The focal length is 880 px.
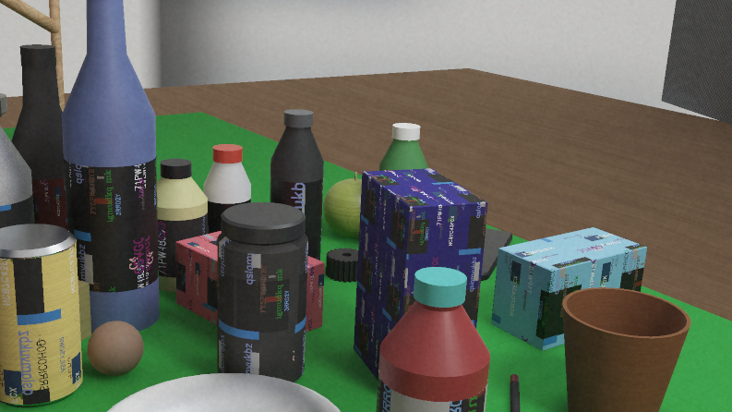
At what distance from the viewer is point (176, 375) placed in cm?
70.2

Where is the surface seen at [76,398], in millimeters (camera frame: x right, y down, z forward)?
(-216, 144, 660)

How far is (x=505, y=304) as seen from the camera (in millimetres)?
805

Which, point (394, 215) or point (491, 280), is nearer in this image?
point (394, 215)

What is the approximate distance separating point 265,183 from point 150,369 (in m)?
0.565

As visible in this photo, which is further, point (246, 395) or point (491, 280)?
point (491, 280)

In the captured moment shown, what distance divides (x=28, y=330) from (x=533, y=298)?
0.414 metres

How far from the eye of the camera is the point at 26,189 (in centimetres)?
73.3

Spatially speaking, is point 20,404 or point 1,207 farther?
point 1,207

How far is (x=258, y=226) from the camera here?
64.1 centimetres

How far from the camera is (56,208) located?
81.4cm

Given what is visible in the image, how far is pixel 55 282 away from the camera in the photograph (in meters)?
0.625

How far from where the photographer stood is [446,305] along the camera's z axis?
498mm

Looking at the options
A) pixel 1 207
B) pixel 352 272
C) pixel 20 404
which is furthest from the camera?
pixel 352 272

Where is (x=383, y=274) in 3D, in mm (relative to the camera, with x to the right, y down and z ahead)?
(14, 53, 683)

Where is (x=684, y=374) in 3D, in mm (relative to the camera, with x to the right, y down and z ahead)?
(269, 142, 746)

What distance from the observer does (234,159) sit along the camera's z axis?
887 mm

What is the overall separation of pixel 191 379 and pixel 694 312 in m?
0.507

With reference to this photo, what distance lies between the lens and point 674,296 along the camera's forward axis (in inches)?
100.91

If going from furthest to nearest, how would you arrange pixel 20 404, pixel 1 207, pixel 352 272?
pixel 352 272, pixel 1 207, pixel 20 404

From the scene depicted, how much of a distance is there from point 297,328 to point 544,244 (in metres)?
0.265

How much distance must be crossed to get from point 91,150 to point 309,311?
23.2 cm

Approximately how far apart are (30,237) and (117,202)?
107 mm
